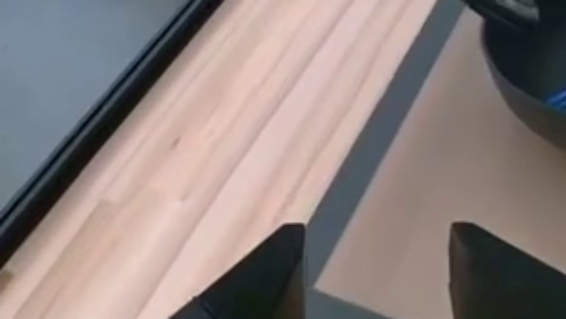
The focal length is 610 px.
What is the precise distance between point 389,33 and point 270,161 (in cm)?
14.5

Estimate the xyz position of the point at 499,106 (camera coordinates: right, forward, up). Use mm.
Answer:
(146, 403, 36)

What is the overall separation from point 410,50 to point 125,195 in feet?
0.796

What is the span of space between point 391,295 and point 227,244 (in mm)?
117

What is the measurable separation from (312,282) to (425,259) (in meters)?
0.069

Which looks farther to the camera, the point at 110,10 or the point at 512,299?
the point at 110,10

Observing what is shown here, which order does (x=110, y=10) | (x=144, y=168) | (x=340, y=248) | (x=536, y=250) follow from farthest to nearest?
(x=110, y=10) > (x=144, y=168) > (x=340, y=248) > (x=536, y=250)

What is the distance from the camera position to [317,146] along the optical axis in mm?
434

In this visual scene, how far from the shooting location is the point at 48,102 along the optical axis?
2.130 meters

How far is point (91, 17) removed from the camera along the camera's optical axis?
2.408 metres

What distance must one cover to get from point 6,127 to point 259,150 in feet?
6.221

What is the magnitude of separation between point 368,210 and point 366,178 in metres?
0.025

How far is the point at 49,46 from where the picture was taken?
2.364 metres

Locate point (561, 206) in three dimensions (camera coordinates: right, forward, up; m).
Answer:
(0.161, 0.343, -0.027)

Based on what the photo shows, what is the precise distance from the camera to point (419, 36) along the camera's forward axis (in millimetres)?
470

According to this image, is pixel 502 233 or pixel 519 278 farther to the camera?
pixel 502 233

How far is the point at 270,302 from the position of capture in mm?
76

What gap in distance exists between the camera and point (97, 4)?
2459 millimetres

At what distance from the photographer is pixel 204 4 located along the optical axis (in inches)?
22.74

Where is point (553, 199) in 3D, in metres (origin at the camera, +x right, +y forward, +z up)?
(0.159, 0.348, -0.023)

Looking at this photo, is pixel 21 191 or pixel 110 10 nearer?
pixel 21 191

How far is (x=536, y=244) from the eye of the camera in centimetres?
33.4

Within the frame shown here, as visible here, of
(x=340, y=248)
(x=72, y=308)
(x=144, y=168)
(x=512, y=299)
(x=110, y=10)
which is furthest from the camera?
(x=110, y=10)
